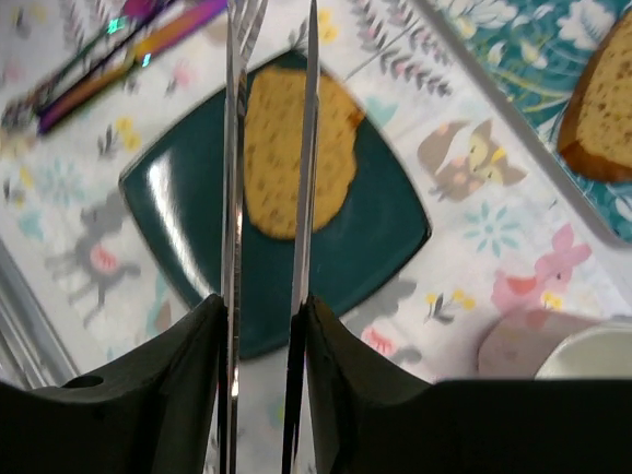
Q: What advance is still needed to bring the fingertips level with the brown bread slice located at (594, 144)?
(1) 14.9 centimeters (2) 24.5 centimeters
A: 1
Q: Gripper needs to go left or right to reach the brown bread slice located at (594, 144)?
(1) left (2) right
A: 2
